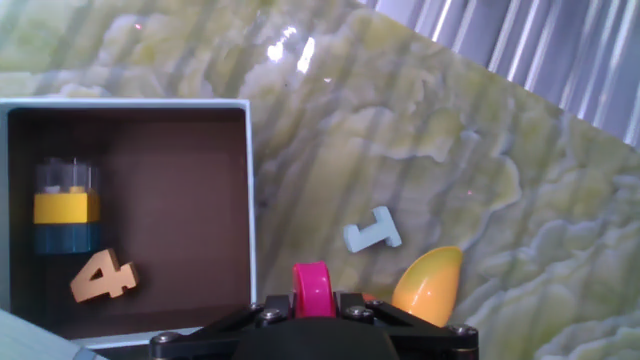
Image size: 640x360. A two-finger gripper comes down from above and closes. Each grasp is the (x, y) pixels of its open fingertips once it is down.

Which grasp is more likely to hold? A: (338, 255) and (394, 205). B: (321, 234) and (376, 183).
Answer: A

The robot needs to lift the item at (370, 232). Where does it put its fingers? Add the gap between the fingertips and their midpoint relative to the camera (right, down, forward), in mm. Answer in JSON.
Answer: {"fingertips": [[358, 209], [376, 256]], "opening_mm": 41, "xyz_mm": [37, 47, 370]}

